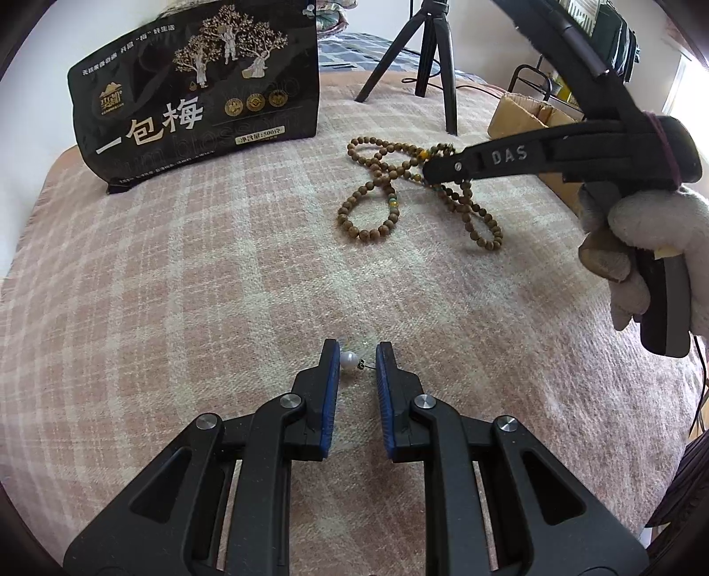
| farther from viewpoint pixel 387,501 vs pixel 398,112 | Pixel 398,112. |
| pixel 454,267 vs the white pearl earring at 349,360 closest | The white pearl earring at 349,360. |
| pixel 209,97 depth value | 16.9 centimetres. |
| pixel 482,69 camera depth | 141.0 centimetres. |
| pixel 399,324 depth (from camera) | 13.9 centimetres. |
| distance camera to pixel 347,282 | 14.9 centimetres. |
